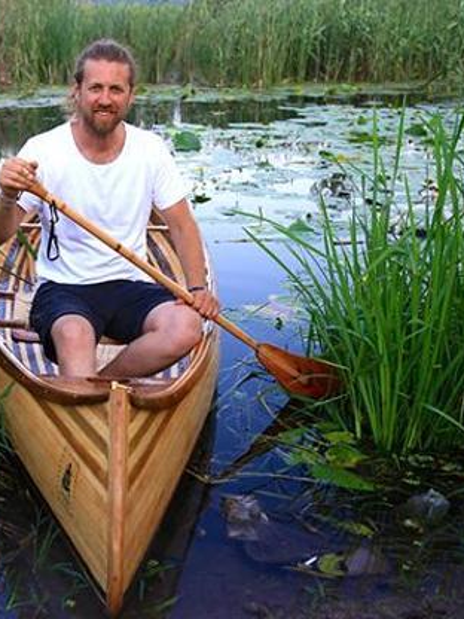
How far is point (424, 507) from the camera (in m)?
3.135
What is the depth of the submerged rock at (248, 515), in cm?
323.6
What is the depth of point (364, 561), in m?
2.918
